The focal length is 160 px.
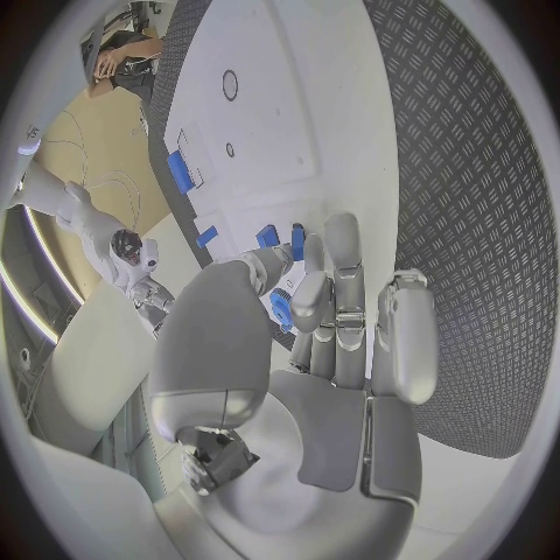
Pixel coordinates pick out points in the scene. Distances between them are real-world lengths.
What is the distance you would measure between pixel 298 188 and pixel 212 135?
0.11 metres

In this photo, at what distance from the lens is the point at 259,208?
6.02 inches

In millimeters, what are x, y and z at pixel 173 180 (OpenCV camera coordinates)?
(-289, -219, 327)

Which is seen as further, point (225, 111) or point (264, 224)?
point (264, 224)

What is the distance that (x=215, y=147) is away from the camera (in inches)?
5.60

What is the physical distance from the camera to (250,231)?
190 mm

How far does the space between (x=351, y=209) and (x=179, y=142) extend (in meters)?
0.23

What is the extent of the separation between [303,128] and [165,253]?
1805 mm

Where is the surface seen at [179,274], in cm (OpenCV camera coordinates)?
(-115.6, -7.8, 155.0)

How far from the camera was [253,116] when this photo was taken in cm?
9.0

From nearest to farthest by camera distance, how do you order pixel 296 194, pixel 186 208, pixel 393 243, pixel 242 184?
pixel 393 243, pixel 296 194, pixel 242 184, pixel 186 208

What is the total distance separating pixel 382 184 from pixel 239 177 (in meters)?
0.13

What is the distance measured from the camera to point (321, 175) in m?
0.09

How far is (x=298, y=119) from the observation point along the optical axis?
0.07 m

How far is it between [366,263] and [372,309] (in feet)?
0.14

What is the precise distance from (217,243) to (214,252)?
5.4 cm

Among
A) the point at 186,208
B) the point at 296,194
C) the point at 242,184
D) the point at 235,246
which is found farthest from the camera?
the point at 186,208

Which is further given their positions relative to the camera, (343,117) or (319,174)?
(319,174)

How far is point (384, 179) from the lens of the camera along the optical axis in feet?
0.23

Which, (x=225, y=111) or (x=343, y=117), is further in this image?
(x=225, y=111)

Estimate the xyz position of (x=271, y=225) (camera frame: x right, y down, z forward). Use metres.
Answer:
(-0.011, -0.045, 0.149)

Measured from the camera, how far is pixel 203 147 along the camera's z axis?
0.507ft

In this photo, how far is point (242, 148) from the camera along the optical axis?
0.383ft
